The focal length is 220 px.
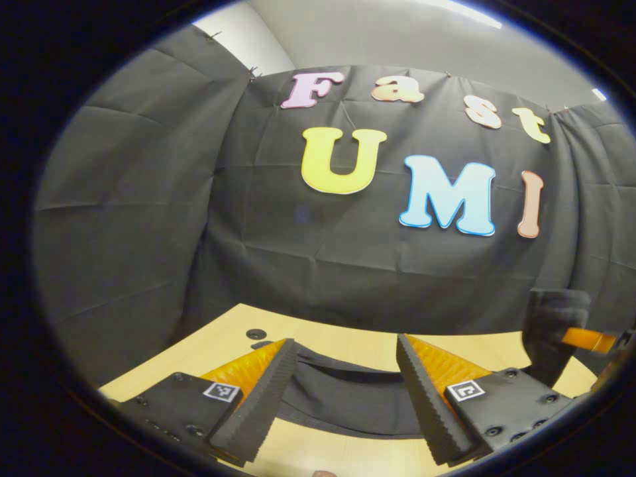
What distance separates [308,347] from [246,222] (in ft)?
2.18

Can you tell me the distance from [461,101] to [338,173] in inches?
28.79

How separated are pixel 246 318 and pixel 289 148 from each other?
778 mm

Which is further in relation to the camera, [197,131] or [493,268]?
[197,131]

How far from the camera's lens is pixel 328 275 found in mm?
766

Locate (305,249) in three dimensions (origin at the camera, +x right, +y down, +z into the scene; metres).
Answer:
(-0.047, 0.047, 0.808)

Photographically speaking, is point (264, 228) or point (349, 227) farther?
point (264, 228)

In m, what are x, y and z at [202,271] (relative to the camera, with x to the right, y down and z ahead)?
(-0.644, 0.197, 1.037)

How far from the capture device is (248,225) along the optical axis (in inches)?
36.27

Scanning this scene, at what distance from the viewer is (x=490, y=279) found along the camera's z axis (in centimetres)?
56.7

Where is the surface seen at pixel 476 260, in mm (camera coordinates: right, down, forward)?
(540, 85, 576)

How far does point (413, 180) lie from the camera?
67.3 centimetres

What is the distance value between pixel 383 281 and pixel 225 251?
75.0 centimetres

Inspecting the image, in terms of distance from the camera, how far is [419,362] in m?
0.09

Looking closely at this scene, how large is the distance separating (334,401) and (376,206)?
672mm

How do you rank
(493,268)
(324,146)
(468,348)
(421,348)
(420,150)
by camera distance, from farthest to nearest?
(324,146) > (420,150) > (493,268) > (468,348) > (421,348)

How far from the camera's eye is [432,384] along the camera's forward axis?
6.5 centimetres

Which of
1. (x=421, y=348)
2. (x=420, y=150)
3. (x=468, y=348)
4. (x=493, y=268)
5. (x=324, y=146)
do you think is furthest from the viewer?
(x=324, y=146)

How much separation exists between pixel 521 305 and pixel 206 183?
1.64 m

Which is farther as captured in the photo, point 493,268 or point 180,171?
point 180,171

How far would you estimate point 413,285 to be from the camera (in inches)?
25.64

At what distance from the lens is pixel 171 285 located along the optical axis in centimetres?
85.5

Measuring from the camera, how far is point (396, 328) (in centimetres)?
66.3
